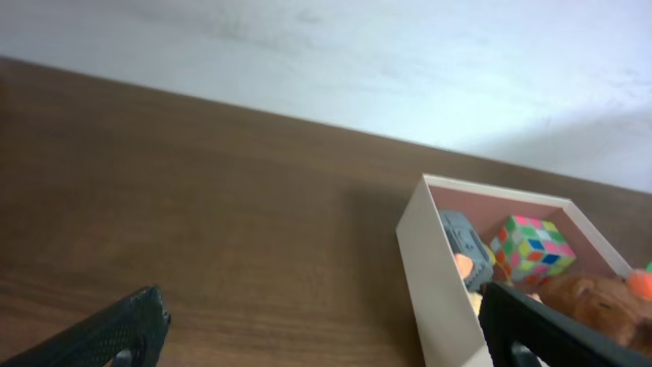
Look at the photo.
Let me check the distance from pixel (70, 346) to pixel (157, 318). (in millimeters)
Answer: 30 mm.
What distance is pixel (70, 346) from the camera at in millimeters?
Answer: 62 mm.
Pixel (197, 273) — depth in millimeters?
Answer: 319 mm.
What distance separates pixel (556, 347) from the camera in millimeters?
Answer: 66 mm.
